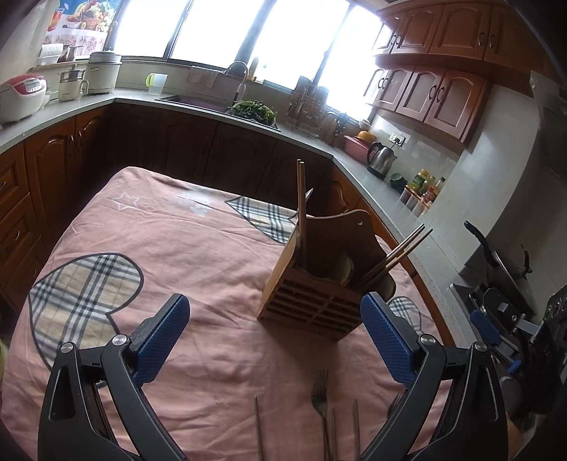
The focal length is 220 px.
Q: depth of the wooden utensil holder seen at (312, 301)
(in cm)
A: 26.2
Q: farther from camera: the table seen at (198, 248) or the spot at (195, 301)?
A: table seen at (198, 248)
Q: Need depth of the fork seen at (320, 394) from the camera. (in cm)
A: 22.8
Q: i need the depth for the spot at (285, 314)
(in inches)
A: 11.2
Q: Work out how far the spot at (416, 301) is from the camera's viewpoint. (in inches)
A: 17.9
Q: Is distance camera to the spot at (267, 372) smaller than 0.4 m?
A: Yes
